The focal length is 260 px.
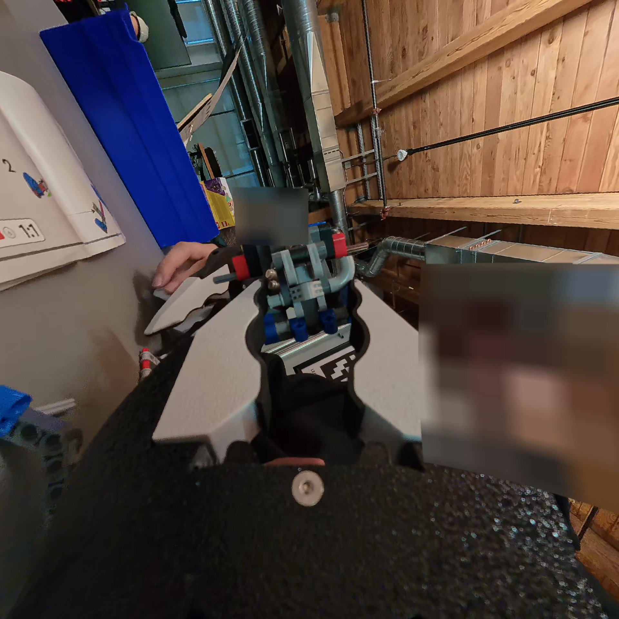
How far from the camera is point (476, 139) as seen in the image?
2.478m

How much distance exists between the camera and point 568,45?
1.730m

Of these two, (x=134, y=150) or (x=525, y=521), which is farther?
(x=134, y=150)

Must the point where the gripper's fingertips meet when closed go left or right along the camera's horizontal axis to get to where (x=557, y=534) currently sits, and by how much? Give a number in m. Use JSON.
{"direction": "right", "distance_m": 0.047}

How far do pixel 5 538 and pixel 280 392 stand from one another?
1.065 ft

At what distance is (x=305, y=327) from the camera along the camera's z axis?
0.134 metres

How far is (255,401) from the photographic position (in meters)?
0.071

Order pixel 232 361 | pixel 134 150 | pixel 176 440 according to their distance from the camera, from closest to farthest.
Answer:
pixel 176 440, pixel 232 361, pixel 134 150

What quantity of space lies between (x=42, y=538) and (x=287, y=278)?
121 mm

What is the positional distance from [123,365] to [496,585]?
0.203 m

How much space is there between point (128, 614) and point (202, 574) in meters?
0.010

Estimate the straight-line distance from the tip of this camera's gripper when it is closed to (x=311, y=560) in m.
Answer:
0.124

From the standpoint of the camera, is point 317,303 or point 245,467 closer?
point 245,467

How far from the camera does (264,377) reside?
0.255 feet

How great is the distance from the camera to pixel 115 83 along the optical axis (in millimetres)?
331

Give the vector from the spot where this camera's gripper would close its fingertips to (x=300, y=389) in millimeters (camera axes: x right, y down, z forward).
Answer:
(-13, 133, 235)

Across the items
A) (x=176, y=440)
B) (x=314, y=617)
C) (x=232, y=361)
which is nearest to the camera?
(x=314, y=617)

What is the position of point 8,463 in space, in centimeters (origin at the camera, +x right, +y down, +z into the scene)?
(-9.5, 4.9, 8.2)

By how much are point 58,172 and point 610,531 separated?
497.2 cm

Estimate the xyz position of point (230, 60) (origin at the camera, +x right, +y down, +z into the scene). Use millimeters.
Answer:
(-311, -978, 1020)

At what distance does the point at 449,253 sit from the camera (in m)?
2.253

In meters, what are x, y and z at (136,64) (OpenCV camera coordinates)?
(-0.219, -0.310, 0.329)

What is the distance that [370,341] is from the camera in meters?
0.093

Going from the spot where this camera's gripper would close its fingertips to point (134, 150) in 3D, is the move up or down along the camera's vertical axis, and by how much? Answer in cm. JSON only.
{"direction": "up", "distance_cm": 21.2}

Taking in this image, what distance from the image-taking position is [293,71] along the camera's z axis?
14.340ft

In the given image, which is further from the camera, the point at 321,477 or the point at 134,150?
the point at 134,150

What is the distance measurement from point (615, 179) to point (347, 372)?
242.9cm
